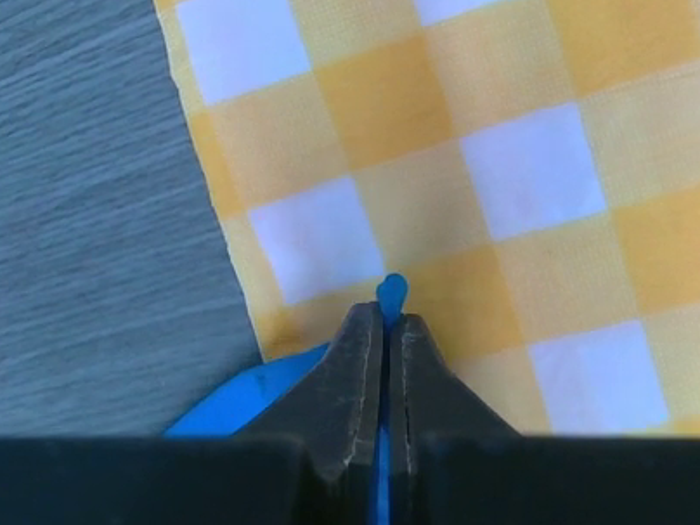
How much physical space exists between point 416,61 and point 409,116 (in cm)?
1.2

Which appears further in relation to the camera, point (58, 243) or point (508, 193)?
point (58, 243)

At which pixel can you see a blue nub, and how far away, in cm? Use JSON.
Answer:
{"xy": [392, 293], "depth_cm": 14.8}

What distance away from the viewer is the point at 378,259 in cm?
16.0

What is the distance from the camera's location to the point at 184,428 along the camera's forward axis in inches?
7.20

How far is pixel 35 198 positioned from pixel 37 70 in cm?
3.3

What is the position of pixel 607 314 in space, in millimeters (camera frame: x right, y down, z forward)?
(57, 12, 148)

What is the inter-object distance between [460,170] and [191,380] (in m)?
0.091

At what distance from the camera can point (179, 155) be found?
6.76 inches

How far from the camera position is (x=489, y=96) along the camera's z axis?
0.145m

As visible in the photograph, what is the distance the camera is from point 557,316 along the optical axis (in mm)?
151

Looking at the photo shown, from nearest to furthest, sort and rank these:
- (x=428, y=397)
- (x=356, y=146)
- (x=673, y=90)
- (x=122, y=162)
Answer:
(x=428, y=397) < (x=673, y=90) < (x=356, y=146) < (x=122, y=162)

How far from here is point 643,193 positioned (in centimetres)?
14.0

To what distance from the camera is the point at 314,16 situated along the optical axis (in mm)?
152

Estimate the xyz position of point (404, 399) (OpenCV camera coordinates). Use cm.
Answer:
(0.8, 1.9, 9.3)

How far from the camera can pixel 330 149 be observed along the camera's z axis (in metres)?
0.157

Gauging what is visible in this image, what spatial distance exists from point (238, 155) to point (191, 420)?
70 mm
